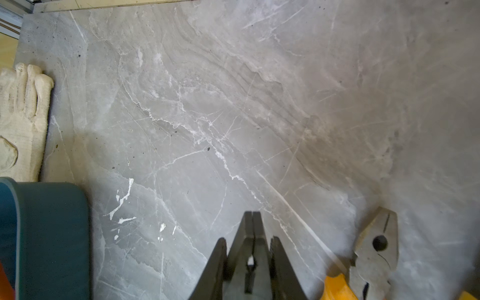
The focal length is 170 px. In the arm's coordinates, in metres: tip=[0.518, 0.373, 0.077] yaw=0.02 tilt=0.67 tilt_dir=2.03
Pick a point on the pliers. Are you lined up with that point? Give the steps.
Pliers: pixel (375, 259)
Going straight down, the gripper lands at: (245, 247)
Gap right in the image ≈ 0.077 m
Gap up in the image ≈ -0.016 m
Image right, in the arm's axes = (cos(yaw), sin(yaw)) = (cos(0.02), sin(0.02)) = (1.000, 0.020)
Image up, in the arm's axes = (-sin(yaw), cos(yaw)) = (-0.020, 1.000)
Move = gap right × image right + gap up × image up = 0.077 × (1.000, 0.020) + (-0.016) × (-0.020, 1.000) = (0.077, -0.014) m
Goal = tip + move = (0.518, 0.373) + (0.077, -0.014) = (0.595, 0.359) m
Distance to move = √(0.077² + (-0.014)²) = 0.078 m
Lined up (within 0.02 m)? 0.078 ≥ 0.02, so no
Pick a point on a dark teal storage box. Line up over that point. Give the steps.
Dark teal storage box: pixel (44, 209)
Going straight down, the gripper lands at: (245, 247)
Gap right in the image ≈ -0.241 m
Gap up in the image ≈ 0.001 m
Image right, in the arm's axes = (cos(yaw), sin(yaw)) = (cos(0.02), sin(0.02)) = (1.000, 0.020)
Image up, in the arm's axes = (-sin(yaw), cos(yaw)) = (-0.020, 1.000)
Move = gap right × image right + gap up × image up = -0.241 × (1.000, 0.020) + 0.001 × (-0.020, 1.000) = (-0.241, -0.004) m
Goal = tip + move = (0.518, 0.373) + (-0.241, -0.004) = (0.277, 0.369) m
Distance to move = √((-0.241)² + (-0.004)²) = 0.241 m
Already lined up (within 0.02 m)? 0.241 ≥ 0.02, so no
